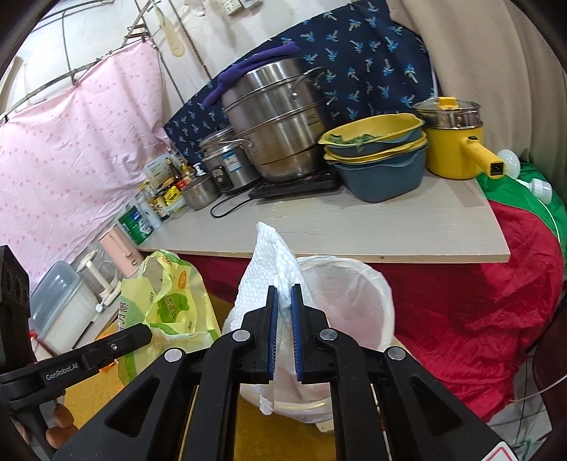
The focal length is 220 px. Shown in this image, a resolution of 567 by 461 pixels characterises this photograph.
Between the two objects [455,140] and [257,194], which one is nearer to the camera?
[455,140]

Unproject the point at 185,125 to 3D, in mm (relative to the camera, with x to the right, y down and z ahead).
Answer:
(-573, -652, 1052)

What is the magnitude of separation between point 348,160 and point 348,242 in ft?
0.50

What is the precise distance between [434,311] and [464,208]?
0.996ft

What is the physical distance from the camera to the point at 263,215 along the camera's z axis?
59.3 centimetres

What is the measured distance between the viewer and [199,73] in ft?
2.92

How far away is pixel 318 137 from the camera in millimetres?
515

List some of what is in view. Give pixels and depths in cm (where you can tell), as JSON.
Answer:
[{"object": "trash bin", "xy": [358, 301], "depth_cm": 35.6}, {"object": "white paper towel", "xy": [268, 280]}, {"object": "counter", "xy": [354, 227], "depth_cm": 39.0}, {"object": "yellow pot", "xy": [454, 149], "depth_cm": 32.3}]

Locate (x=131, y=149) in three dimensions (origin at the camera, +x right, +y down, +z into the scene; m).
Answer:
(-0.902, -0.524, 0.983)

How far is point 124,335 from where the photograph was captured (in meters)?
0.13

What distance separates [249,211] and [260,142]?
220 millimetres

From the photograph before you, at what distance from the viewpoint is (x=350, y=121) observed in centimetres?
75.5

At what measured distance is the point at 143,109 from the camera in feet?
3.11

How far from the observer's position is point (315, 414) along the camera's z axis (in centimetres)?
18.0

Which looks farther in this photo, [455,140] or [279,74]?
[279,74]

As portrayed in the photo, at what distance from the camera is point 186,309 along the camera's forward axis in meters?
0.20

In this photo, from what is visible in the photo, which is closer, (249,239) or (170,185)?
(249,239)

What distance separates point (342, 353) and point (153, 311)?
18.0 cm
